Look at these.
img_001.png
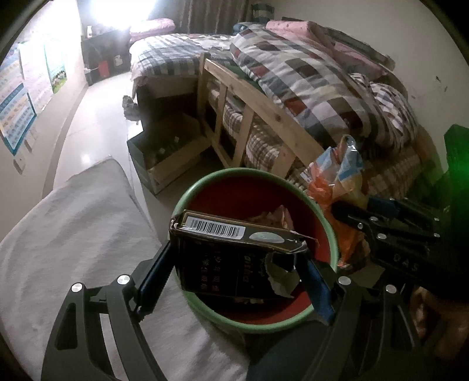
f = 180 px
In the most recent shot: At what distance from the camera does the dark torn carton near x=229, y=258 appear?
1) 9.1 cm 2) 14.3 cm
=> 1) 9.1 cm
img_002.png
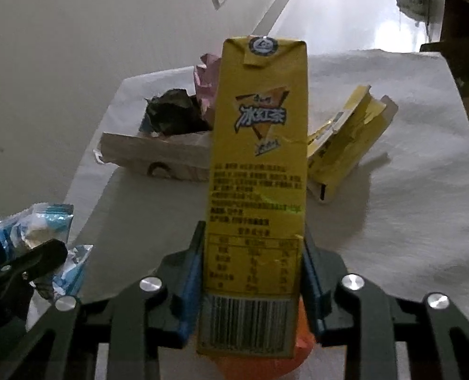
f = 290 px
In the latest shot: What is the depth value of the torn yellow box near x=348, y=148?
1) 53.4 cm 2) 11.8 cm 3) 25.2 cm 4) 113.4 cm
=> 3) 25.2 cm
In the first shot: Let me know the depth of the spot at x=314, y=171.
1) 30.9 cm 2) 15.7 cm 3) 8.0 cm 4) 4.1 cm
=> 2) 15.7 cm
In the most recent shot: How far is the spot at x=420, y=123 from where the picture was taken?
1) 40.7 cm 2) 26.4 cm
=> 2) 26.4 cm
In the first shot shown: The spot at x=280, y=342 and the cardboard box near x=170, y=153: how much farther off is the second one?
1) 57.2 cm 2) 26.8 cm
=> 1) 57.2 cm
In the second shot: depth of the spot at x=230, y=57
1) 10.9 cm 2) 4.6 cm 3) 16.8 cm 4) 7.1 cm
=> 1) 10.9 cm
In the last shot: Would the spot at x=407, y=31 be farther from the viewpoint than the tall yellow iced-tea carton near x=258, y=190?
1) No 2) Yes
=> 2) Yes
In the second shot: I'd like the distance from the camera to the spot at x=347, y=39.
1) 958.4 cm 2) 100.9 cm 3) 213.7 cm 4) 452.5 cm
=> 2) 100.9 cm
